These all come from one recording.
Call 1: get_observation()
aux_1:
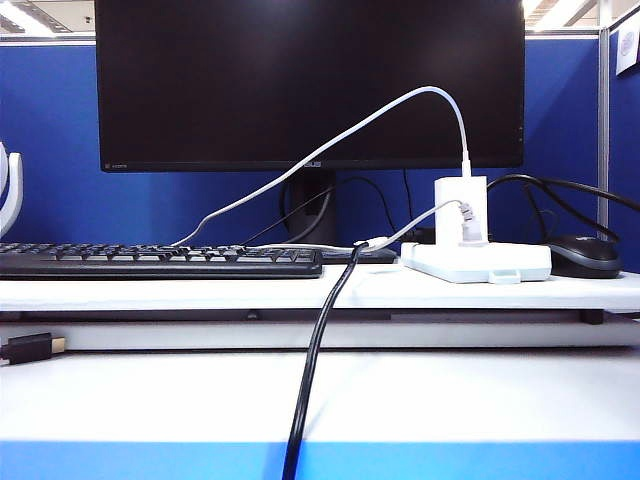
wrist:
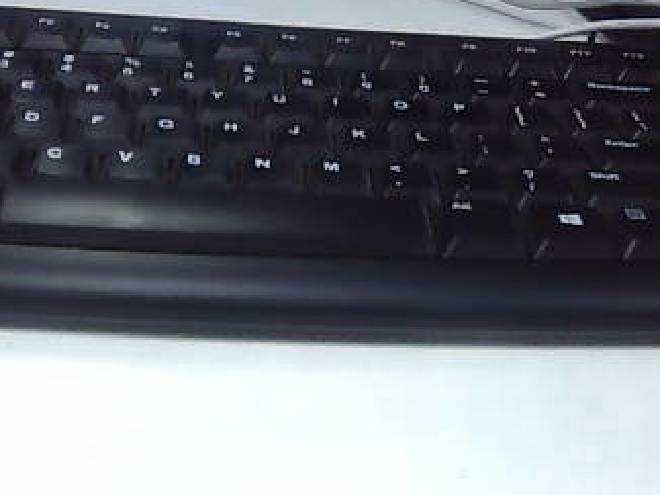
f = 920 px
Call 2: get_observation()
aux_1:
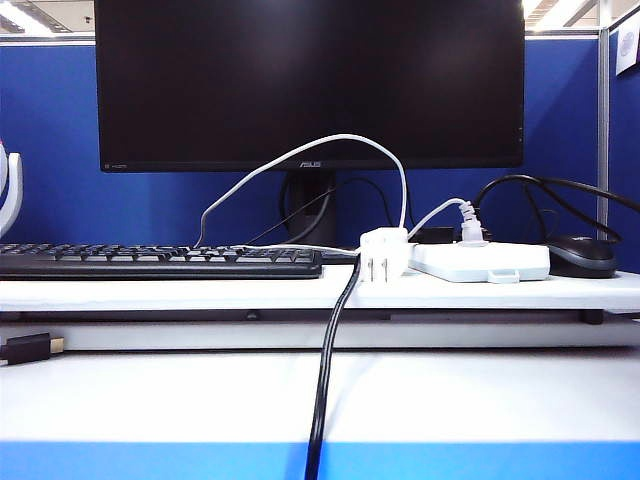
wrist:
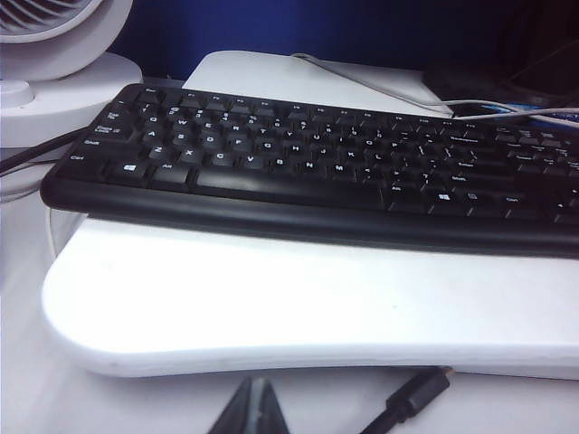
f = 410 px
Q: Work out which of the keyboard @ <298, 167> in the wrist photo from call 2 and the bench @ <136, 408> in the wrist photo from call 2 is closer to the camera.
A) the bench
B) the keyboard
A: A
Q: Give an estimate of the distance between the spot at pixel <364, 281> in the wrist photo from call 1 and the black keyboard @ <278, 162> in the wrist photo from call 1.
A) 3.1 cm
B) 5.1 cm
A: B
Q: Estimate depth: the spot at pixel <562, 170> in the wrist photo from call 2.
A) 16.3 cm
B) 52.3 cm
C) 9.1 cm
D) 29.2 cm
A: D
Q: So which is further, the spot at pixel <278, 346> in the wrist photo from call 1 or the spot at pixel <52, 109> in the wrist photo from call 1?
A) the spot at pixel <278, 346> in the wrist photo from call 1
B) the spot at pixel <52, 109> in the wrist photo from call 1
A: B
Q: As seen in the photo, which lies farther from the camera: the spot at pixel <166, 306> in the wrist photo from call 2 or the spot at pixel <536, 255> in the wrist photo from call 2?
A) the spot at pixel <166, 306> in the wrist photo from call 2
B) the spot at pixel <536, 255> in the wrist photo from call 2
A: B
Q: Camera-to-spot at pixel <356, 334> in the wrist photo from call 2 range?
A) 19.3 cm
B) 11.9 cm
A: A
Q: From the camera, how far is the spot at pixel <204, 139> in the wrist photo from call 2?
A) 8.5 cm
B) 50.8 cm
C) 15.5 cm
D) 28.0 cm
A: D
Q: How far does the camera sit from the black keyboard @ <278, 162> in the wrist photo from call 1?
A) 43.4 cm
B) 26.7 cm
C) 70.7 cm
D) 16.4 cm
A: B
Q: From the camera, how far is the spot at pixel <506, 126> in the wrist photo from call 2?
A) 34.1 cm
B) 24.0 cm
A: A
